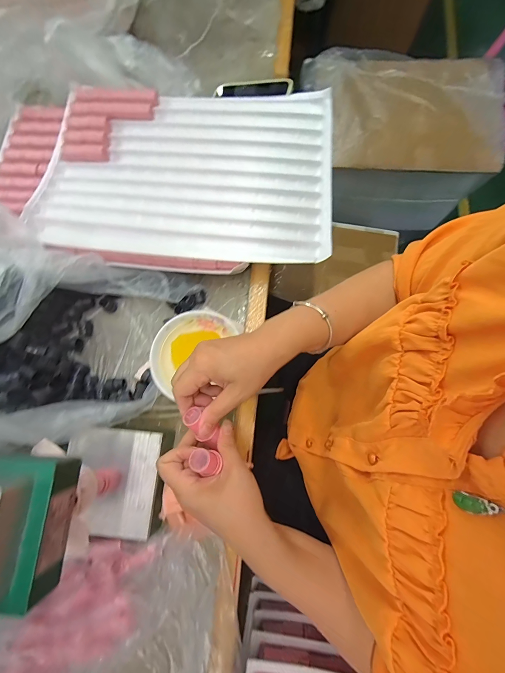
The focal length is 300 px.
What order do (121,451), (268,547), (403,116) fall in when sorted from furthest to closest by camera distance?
(403,116) > (121,451) > (268,547)

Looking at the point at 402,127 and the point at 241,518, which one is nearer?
the point at 241,518

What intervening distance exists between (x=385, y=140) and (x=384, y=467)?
871 mm

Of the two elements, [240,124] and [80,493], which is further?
[240,124]

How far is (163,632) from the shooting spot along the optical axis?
1.210 feet

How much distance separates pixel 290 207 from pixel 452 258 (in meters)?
0.266

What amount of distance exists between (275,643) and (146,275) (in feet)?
1.727

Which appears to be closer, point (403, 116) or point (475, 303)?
point (475, 303)

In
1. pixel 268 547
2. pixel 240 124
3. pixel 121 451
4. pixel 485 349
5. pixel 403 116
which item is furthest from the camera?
pixel 403 116

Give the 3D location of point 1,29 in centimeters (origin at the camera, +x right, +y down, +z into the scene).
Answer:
(-39.5, -48.4, 46.6)

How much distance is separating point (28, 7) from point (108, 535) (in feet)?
2.889

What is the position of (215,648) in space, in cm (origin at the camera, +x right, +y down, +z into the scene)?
(-4.2, 35.5, 33.7)

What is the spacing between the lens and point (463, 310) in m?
0.198

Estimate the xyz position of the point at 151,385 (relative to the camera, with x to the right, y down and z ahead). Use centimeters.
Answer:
(-14.2, 6.9, 41.8)

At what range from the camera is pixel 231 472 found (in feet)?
0.945

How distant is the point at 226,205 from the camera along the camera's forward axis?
1.481 ft

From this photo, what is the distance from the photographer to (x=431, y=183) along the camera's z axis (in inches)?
33.18

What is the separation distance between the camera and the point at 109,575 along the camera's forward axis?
1.154 ft

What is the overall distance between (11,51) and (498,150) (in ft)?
3.521

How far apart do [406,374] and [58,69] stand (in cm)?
71.6

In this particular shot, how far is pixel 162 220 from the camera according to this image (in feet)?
1.444

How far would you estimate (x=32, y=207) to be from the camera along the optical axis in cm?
44.6

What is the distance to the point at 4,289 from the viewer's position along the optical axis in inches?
14.01
